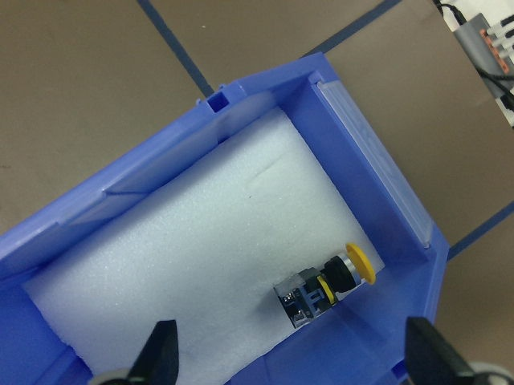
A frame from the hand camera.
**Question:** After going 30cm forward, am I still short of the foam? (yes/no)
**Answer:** no

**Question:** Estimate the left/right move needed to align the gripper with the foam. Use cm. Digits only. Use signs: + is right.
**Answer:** -6.6

